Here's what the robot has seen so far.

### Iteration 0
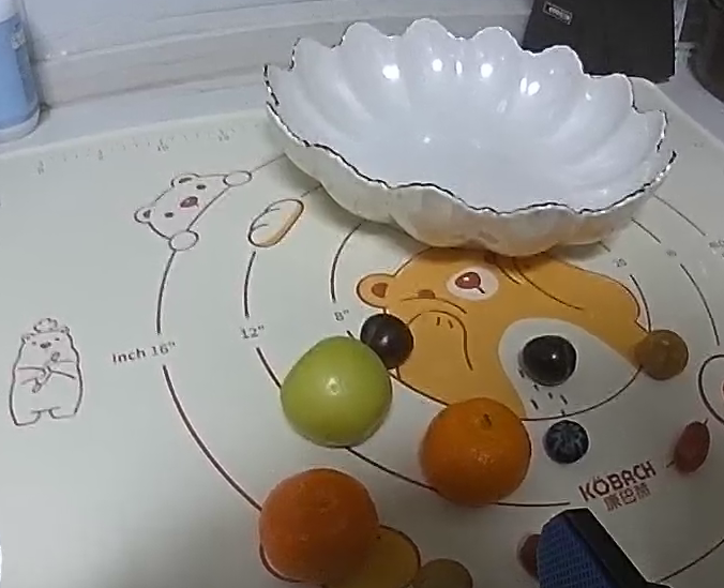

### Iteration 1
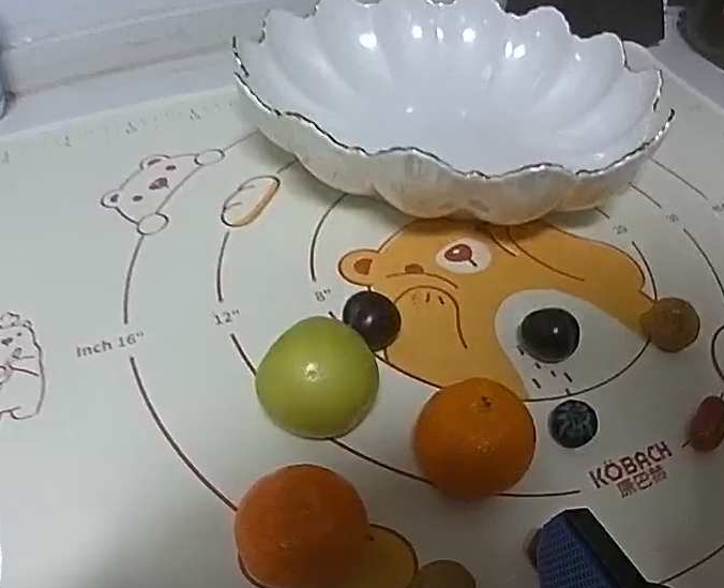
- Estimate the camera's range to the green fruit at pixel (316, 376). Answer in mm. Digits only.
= 244
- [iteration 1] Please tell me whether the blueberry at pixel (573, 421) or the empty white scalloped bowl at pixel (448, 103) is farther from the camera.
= empty white scalloped bowl
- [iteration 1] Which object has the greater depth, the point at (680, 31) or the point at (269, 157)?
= point at (680, 31)
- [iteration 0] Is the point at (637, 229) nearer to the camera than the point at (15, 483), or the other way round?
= point at (15, 483)
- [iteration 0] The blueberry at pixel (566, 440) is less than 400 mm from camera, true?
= Yes.
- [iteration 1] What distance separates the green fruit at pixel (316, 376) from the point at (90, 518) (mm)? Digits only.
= 107
